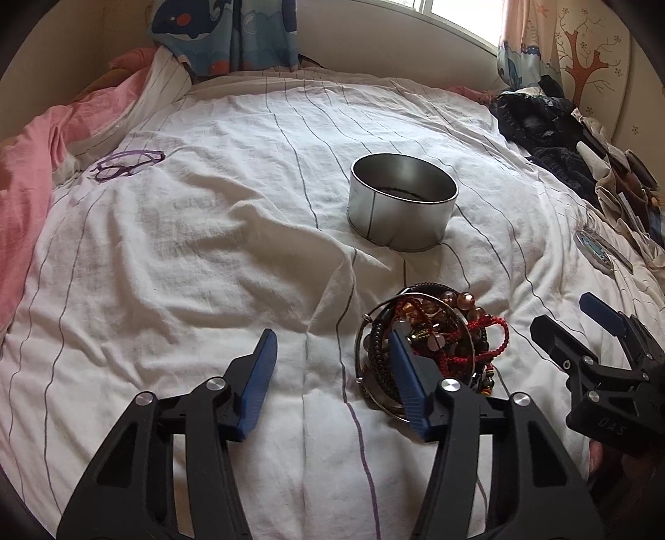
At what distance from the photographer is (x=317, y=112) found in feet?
1.531

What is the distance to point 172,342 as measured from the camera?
119 millimetres

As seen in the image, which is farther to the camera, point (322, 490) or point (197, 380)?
point (197, 380)

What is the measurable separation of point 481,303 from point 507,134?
0.801 metres

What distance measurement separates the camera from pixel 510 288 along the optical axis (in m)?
0.189

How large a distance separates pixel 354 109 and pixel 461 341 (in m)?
0.585

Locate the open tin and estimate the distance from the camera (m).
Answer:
(402, 201), 0.178 m

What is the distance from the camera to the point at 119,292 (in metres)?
0.131

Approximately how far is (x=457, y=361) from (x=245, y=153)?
0.991ft

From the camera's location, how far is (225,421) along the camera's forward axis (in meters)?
0.062

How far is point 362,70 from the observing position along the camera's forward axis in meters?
0.814

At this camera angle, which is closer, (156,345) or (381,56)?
(156,345)

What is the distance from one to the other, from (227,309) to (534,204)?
1.423 feet

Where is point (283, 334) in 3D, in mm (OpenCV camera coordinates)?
(-26, 34, 135)

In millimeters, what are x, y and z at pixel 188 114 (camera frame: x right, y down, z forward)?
(-318, -351, 428)

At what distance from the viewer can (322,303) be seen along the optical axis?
0.468 ft

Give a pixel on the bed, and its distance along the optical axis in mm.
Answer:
(207, 257), 160 mm

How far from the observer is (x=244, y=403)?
0.071 m

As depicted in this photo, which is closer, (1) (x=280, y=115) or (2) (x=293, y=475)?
(2) (x=293, y=475)
